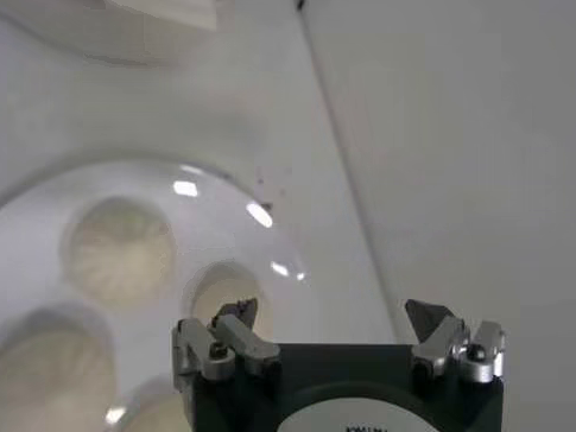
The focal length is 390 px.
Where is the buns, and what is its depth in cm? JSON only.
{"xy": [119, 248], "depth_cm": 29.5}
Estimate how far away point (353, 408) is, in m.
0.127
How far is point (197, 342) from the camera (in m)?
0.155
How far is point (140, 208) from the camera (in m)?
0.342
